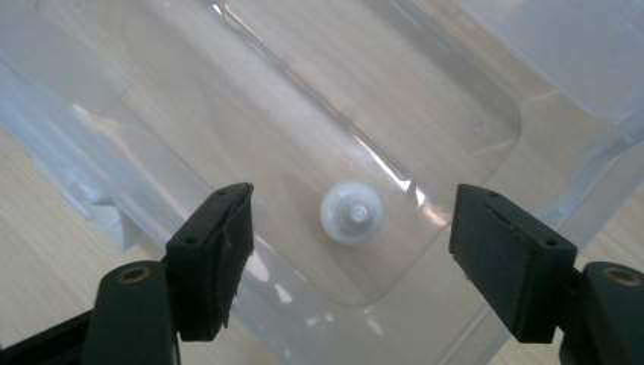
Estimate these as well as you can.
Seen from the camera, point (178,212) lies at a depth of 21.0 cm.
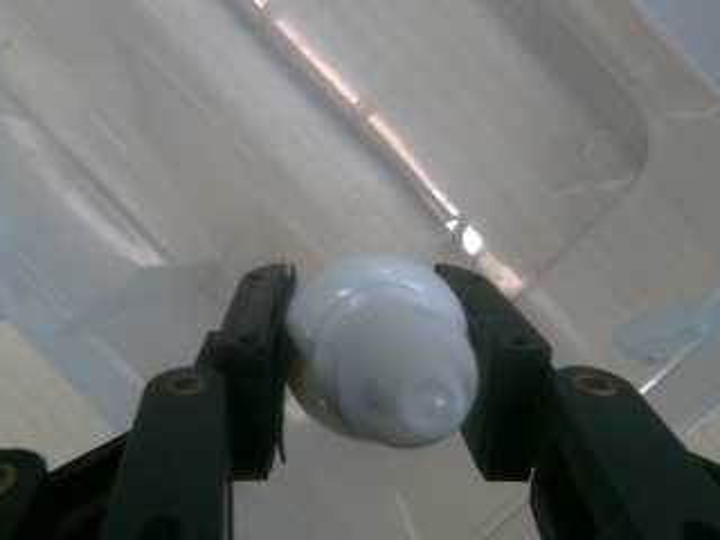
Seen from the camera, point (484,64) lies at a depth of 19.4 cm.
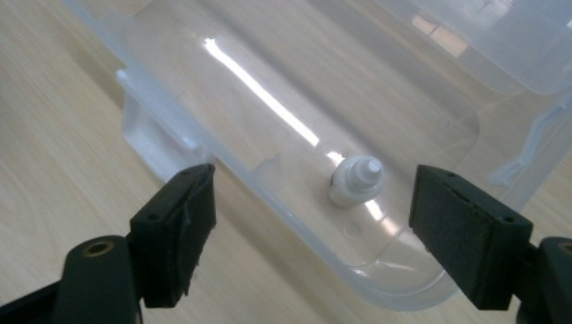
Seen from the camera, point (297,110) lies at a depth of 25.2 cm.
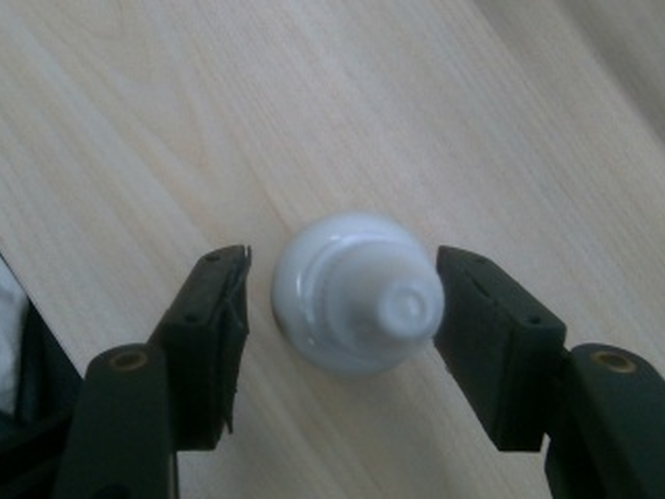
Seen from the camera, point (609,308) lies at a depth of 14.2 cm.
